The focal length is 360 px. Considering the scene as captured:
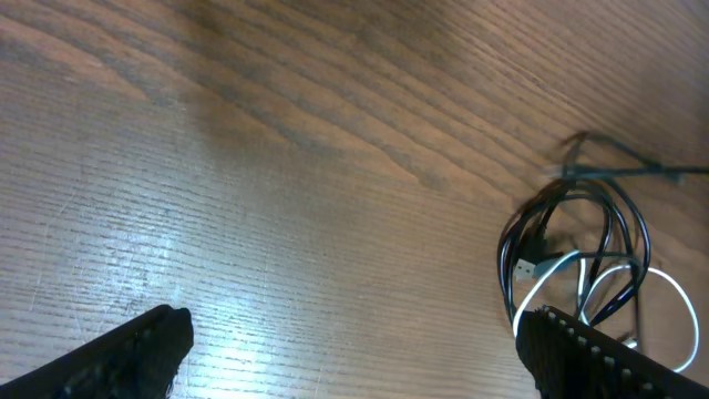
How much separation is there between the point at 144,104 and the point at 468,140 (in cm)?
19.2

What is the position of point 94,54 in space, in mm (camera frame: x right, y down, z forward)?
(-123, -68, 167)

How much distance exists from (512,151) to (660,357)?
31.7cm

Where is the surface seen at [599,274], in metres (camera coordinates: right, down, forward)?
(0.215, 0.066, 0.316)

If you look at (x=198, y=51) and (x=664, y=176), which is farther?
(x=664, y=176)

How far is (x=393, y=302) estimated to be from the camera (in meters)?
0.252

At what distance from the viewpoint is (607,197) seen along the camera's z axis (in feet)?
0.975

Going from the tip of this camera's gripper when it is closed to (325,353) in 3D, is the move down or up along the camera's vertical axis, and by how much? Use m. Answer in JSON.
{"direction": "down", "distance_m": 0.070}

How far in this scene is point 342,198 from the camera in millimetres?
223

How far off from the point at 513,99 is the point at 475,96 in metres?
0.031

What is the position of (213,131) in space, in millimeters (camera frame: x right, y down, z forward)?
(-76, -37, 191)

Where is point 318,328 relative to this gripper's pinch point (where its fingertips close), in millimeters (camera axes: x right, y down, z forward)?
(-24, 51, 142)

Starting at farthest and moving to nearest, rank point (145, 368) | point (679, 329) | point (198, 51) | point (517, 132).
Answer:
point (679, 329), point (517, 132), point (198, 51), point (145, 368)

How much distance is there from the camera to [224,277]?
210mm

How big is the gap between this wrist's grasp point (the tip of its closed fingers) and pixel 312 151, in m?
0.133

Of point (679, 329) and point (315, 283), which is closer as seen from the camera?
point (315, 283)

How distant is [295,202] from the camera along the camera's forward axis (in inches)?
8.40

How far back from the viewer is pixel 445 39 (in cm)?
22.0

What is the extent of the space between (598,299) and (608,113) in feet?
0.547

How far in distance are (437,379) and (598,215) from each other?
191 mm

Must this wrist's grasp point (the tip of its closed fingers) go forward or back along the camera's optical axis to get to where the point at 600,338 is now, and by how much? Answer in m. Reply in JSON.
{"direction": "back", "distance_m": 0.022}

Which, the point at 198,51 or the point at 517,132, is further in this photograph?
the point at 517,132

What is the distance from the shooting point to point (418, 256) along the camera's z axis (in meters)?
0.250

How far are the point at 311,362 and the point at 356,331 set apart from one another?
0.118ft

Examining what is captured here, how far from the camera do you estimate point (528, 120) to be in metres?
0.254

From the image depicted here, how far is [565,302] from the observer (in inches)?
12.20

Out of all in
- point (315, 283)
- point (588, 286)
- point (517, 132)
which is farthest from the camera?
point (588, 286)
